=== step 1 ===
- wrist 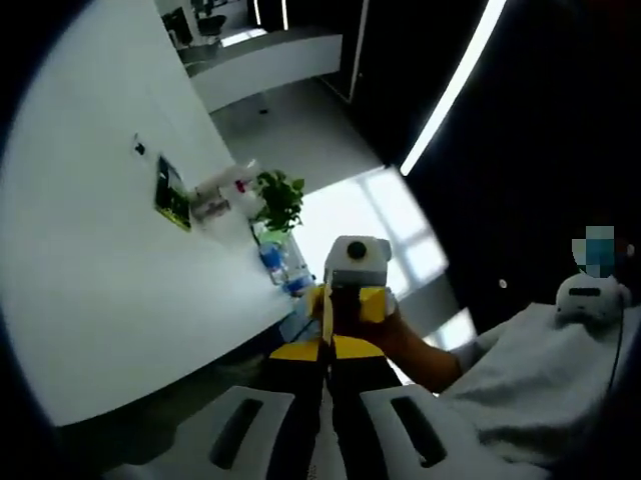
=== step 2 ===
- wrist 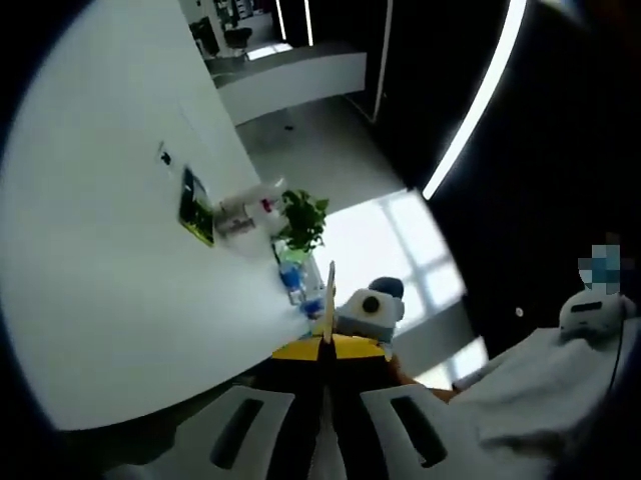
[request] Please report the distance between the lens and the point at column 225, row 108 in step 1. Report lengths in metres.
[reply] Approximately 2.90 m.
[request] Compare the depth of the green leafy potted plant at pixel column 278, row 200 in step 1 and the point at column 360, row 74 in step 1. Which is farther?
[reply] The point at column 360, row 74 in step 1.
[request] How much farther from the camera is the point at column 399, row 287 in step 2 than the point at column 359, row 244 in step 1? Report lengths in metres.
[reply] 1.08 m.
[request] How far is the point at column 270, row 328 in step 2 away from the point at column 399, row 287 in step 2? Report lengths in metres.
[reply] Approximately 1.02 m.
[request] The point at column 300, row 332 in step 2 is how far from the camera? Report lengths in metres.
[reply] Approximately 0.94 m.
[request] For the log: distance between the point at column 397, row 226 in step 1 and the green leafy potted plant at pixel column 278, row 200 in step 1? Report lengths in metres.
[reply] Approximately 1.99 m.
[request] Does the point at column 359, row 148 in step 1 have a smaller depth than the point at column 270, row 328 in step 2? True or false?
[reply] False.
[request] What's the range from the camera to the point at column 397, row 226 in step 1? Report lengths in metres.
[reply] Approximately 2.70 m.
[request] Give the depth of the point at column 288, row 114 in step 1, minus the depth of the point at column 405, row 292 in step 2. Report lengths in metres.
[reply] 0.53 m.
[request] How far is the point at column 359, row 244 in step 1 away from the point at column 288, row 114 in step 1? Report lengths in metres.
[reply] Approximately 3.44 m.
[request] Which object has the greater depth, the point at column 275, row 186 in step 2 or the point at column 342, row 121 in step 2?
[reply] The point at column 342, row 121 in step 2.
